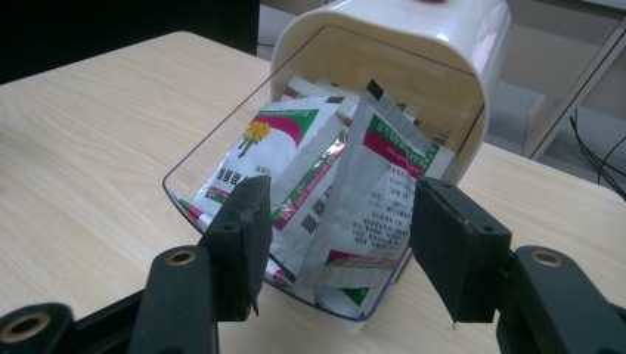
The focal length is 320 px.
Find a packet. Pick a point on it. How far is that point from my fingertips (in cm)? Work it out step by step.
Where the fingertips would meet: pixel (337, 195), depth ≈ 11.2 cm
Packet: pixel (358, 250), depth ≈ 13.4 cm
Forward = object depth - fingertip depth = 13.4 - 11.2 = 2.2 cm
Right of the fingertips ≈ 1.0 cm
Down from the fingertips ≈ 2.4 cm
Distance = √(forward² + right² + down²) = √(2.2² + 1.0² + 2.4²) = 3.4 cm
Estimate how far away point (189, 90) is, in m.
0.49
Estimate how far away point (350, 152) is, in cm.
12.4
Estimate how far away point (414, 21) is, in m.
0.16
